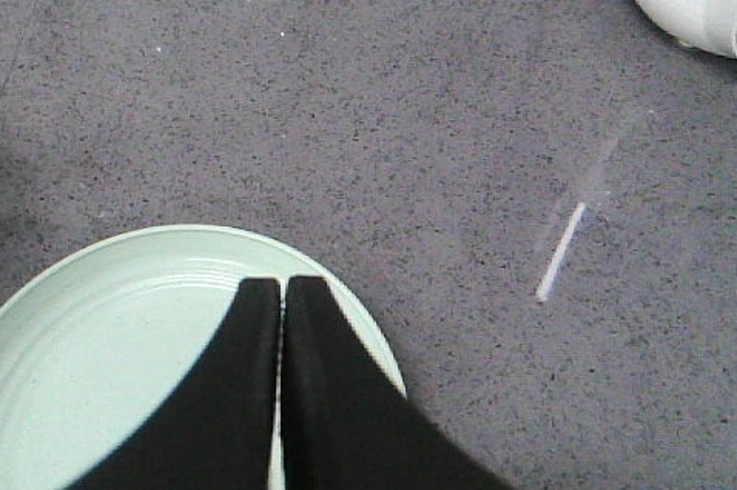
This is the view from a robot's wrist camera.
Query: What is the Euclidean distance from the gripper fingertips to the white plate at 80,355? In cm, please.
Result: 26.4 centimeters.
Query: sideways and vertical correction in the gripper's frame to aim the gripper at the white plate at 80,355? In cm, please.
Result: Left 9.2 centimeters / down 15.0 centimeters.
